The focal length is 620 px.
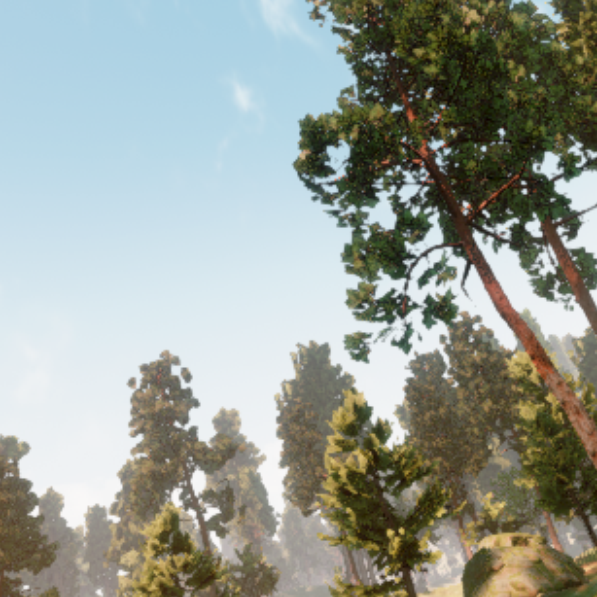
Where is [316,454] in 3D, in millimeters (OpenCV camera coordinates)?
(2839, 18520, 77215)

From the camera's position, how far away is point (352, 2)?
138 feet

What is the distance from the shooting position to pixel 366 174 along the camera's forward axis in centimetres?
3895

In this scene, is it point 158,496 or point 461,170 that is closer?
point 461,170

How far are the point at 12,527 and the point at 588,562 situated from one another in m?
55.3

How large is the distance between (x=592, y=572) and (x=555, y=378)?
17.9 meters

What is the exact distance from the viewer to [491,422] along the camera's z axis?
68.9 meters

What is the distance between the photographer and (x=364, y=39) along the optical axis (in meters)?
43.5

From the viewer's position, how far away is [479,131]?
40.7 metres

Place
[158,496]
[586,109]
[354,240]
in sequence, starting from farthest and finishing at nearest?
1. [158,496]
2. [586,109]
3. [354,240]

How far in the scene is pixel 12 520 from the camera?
71769 millimetres

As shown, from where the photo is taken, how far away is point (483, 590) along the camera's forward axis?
36961 millimetres

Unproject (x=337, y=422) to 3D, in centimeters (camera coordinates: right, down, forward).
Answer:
(296, 816, 4223)

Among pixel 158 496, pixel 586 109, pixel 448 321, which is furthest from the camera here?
pixel 158 496

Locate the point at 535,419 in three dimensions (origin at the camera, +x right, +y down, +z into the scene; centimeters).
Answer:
(1891, 945, 4712)

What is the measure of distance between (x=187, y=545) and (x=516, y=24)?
1844 inches

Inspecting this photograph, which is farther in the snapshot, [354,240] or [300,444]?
[300,444]

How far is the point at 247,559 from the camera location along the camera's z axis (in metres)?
73.5

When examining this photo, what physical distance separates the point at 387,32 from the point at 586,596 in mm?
38158

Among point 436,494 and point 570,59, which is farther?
point 570,59

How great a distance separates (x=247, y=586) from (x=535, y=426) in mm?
41083

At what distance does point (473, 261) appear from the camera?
3525 cm

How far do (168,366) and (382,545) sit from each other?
51.2 meters
